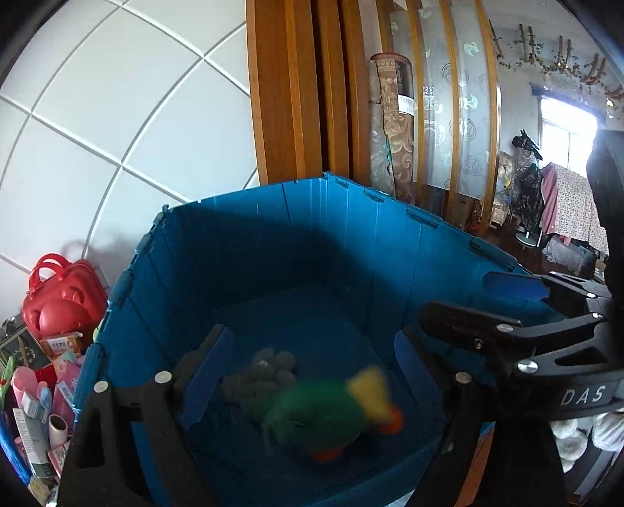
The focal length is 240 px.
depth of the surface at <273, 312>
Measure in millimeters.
Approx. 580 mm

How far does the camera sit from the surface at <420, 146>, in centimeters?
Approx. 108.8 cm

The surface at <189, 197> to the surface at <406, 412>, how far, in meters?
Approx. 0.783 m

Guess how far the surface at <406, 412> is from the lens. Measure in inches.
Approx. 12.9 in

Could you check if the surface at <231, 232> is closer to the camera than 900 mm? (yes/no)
Yes

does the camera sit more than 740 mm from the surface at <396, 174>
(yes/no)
Yes

